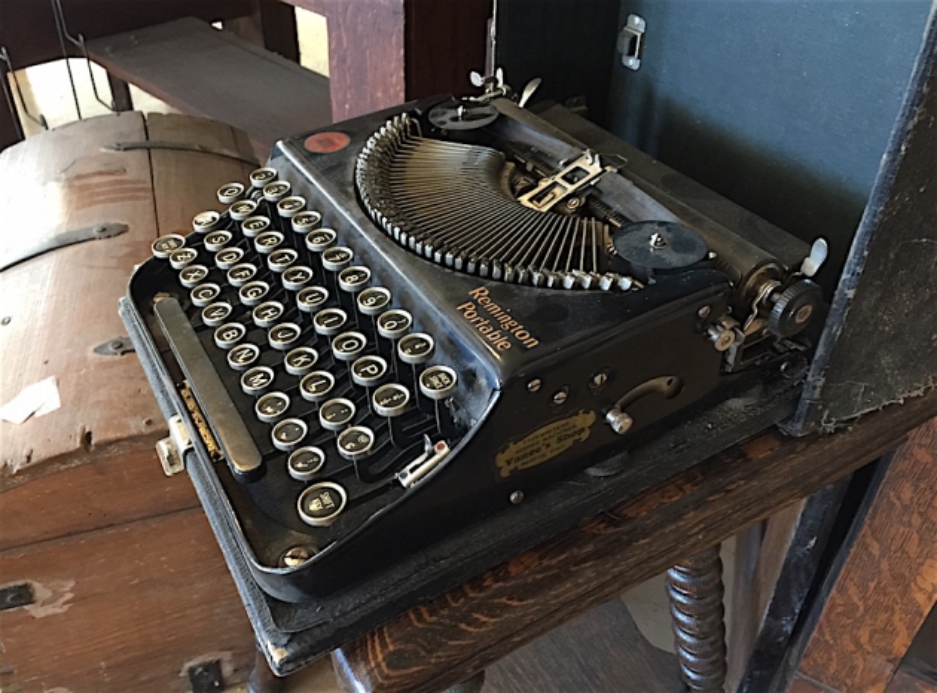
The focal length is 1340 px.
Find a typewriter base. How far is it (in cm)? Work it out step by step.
Location: (467, 548)
Endpoints: (247, 607), (789, 411)
Size in the image = √((789 − 247)² + (607 − 411)²) = 576 px
Actual size ≈ 25.9 cm
Depth = focal length × actual size / size in the image = 1340 × 25.9 / 576 = 60.3 cm
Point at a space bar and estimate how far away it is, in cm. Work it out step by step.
Location: (208, 388)
Endpoints: (161, 299), (250, 472)
Size in the image = √((250 − 161)² + (472 − 299)²) = 195 px
Actual size ≈ 9.3 cm
Depth = focal length × actual size / size in the image = 1340 × 9.3 / 195 = 63.9 cm
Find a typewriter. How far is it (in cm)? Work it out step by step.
Location: (442, 330)
Endpoints: (162, 396), (823, 247)
Size in the image = √((823 − 162)² + (396 − 247)²) = 678 px
Actual size ≈ 32.0 cm
Depth = focal length × actual size / size in the image = 1340 × 32.0 / 678 = 63.2 cm
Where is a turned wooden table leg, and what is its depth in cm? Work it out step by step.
Location: (699, 619)
Endpoints: (695, 555), (704, 690)
Size in the image = √((704 − 695)² + (690 − 555)²) = 135 px
Actual size ≈ 7.8 cm
Depth = focal length × actual size / size in the image = 1340 × 7.8 / 135 = 77.4 cm
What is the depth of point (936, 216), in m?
0.606
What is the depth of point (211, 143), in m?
1.129
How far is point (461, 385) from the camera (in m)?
0.601
